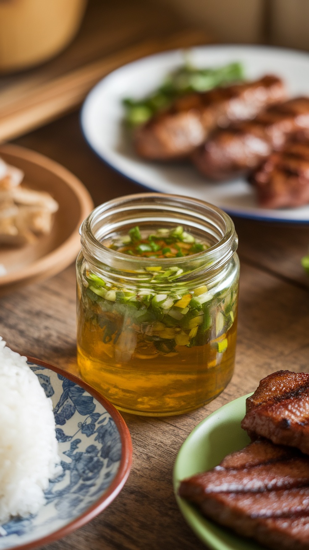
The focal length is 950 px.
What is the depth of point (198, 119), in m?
0.654
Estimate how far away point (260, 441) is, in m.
0.382
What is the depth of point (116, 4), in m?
0.869
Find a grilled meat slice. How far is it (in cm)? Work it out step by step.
Pixel: (204, 116)
Opposite edges: (135, 148), (282, 82)
Span in pixels = √((282 - 135)² + (148 - 82)²) = 161 px
True span ≈ 11.1 cm
Distance from the camera = focal length · true span / span in pixels = 950 · 11.1 / 161 = 65.5 cm
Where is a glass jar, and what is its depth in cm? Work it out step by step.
Pixel: (157, 305)
Opposite edges: (157, 193), (157, 414)
Span in pixels = 414 - 193 = 221 px
True span ≈ 9.6 cm
Distance from the camera = focal length · true span / span in pixels = 950 · 9.6 / 221 = 41.3 cm
